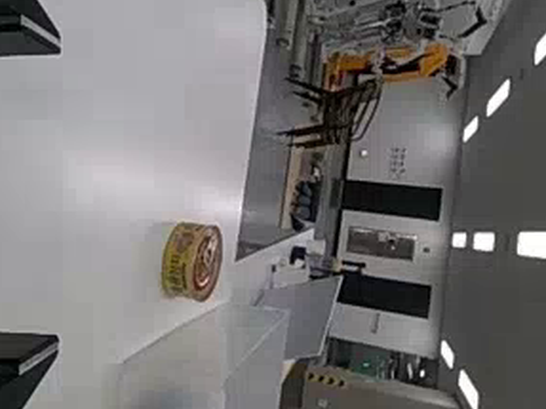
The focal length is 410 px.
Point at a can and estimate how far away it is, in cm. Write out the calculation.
Pixel: (193, 253)
Edge pixels: (186, 295), (198, 226)
Apparent size = √((198 - 186)² + (295 - 226)²) = 70 px
Real size ≈ 6.6 cm
Depth = focal length × real size / apparent size = 410 × 6.6 / 70 = 38.7 cm
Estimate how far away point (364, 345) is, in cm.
1003.0
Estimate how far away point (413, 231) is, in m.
9.69
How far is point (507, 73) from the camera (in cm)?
660.5
